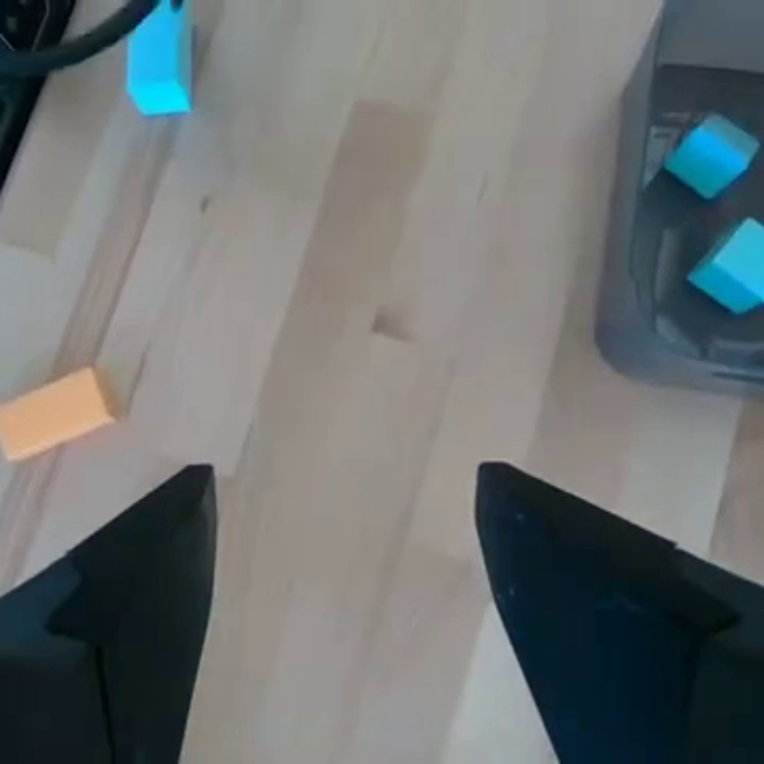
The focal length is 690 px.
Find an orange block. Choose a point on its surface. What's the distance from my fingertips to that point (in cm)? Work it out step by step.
Where the fingertips would meet: pixel (355, 495), depth ~ 10.9 cm
Orange block: pixel (60, 412), depth ~ 37.1 cm
Ahead = object depth - fingertip depth = 37.1 - 10.9 = 26.2 cm
Right of the fingertips ~ -13.4 cm
Down from the fingertips ~ 0.0 cm
Distance = sqrt(ahead**2 + right**2 + down**2) = sqrt(26.2**2 + (-13.4)**2 + 0.0**2) = 29.4 cm
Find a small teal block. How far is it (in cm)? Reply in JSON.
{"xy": [752, 262], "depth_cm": 32.4}
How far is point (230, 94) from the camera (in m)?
0.410
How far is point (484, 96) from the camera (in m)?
0.390
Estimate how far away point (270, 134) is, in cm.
40.2
